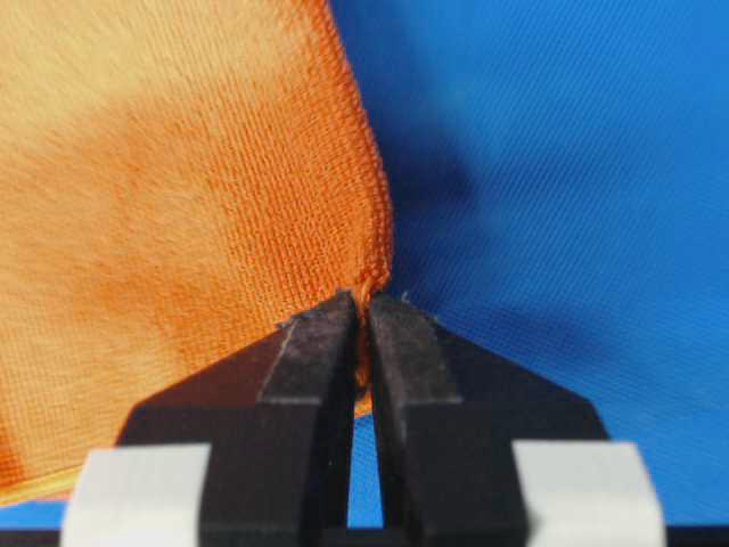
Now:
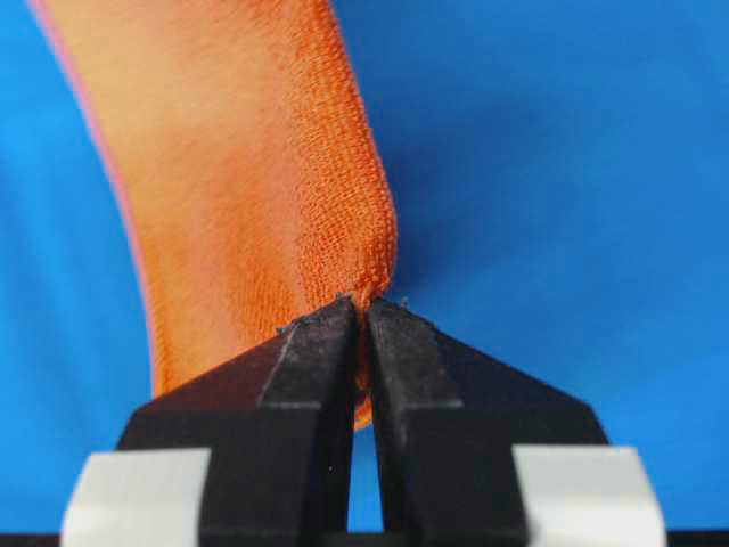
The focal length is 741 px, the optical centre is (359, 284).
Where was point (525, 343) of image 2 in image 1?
[684, 314]
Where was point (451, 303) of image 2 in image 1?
[581, 250]
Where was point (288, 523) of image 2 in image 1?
on the gripper
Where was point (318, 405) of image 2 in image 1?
on the gripper
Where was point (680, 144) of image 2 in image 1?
out of view
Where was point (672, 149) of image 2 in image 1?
out of view
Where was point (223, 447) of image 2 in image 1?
on the gripper
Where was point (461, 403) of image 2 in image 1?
on the gripper
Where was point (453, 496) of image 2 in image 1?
on the gripper
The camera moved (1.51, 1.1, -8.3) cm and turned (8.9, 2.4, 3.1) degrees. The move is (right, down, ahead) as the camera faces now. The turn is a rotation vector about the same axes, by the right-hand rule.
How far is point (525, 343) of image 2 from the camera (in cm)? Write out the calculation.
Match in image 1: (684, 314)
Lens distortion: small
With the camera's turn undone = (684, 314) rotated by (-8.9, -2.4, -3.1) degrees = (657, 412)
Shift in x = 657 - 525 = 132 px
Pixels from centre = 657 - 359 = 298 px
Depth = (focal length * move right - pixels from centre * move ahead) / shift = (741 * 1.51 - 298 * (-8.3)) / 132 = (1118.91 - (-2473.4)) / 132 = 3592.31 / 132 = 27.2 cm
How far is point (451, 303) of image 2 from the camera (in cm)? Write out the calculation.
Match in image 1: (581, 250)
Lens distortion: small
With the camera's turn undone = (581, 250) rotated by (-8.9, -2.4, -3.1) degrees = (549, 354)
Shift in x = 549 - 451 = 98 px
Pixels from centre = 549 - 359 = 190 px
Depth = (focal length * move right - pixels from centre * move ahead) / shift = (741 * 1.51 - 190 * (-8.3)) / 98 = (1118.91 - (-1577)) / 98 = 2695.91 / 98 = 27.5 cm
